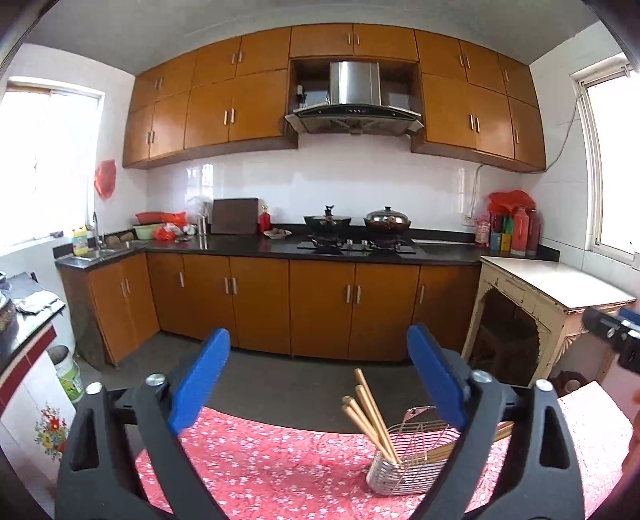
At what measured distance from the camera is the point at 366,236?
5.412ft

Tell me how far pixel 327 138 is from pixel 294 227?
2.392 ft

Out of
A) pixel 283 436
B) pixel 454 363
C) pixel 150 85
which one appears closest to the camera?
pixel 454 363

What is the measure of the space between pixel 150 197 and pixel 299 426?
7.773 ft

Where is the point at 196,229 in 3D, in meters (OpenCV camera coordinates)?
(-1.043, -0.261, 1.911)

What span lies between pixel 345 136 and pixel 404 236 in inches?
34.87

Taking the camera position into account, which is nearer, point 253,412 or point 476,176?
point 253,412

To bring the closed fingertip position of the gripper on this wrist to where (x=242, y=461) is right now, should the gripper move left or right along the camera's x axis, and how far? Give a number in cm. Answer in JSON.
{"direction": "left", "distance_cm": 13.6}

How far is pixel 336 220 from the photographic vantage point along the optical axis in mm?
1449

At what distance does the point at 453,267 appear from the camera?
1.27m

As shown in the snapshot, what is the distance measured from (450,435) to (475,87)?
193.0cm

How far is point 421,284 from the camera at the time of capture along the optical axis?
4.319ft

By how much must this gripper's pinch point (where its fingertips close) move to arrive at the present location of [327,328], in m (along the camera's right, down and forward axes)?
(0.047, 0.378, 1.321)

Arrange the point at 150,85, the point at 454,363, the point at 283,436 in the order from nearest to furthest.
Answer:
the point at 454,363, the point at 283,436, the point at 150,85

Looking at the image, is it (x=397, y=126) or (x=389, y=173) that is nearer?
(x=397, y=126)

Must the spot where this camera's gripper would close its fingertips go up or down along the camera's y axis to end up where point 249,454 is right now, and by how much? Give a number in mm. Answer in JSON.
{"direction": "down", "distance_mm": 316}

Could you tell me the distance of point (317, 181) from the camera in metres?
1.79

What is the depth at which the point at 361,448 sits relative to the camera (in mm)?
356

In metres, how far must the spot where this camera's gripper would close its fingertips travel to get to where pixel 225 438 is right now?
0.42

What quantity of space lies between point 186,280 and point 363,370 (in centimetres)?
130.8

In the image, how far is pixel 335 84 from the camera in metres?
1.33

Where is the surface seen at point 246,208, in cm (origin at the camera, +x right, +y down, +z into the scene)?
(-56.9, -40.5, 184.3)

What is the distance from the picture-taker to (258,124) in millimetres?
1397

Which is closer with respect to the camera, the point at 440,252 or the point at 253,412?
the point at 253,412

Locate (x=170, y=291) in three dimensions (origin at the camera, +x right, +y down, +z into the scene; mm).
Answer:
(-1073, 223, 1540)

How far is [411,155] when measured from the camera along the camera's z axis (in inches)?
65.33

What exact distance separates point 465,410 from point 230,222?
1.99 m
